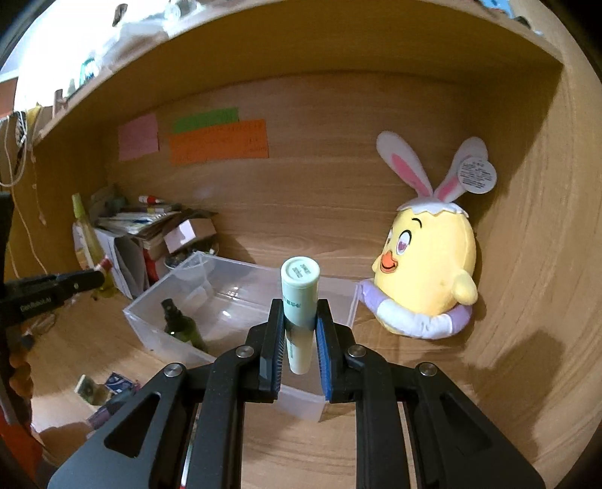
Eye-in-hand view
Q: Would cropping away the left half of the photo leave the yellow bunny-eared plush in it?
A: yes
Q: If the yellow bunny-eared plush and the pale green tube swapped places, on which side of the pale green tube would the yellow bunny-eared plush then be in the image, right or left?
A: left
